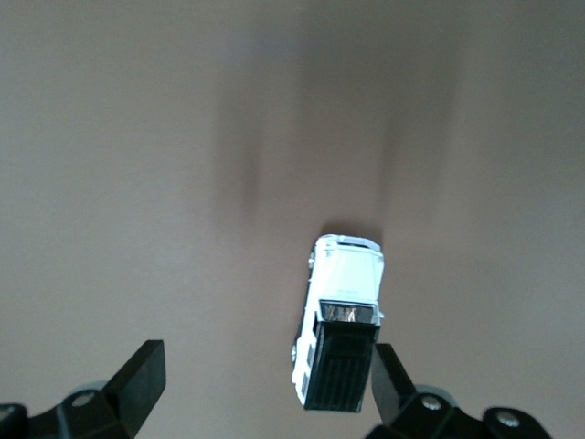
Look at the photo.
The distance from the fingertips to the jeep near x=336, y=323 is 87 mm.
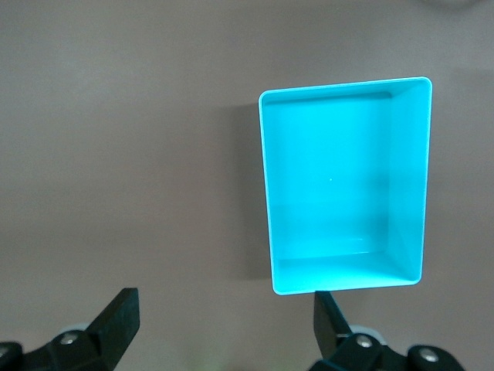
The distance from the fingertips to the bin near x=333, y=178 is 423 mm.
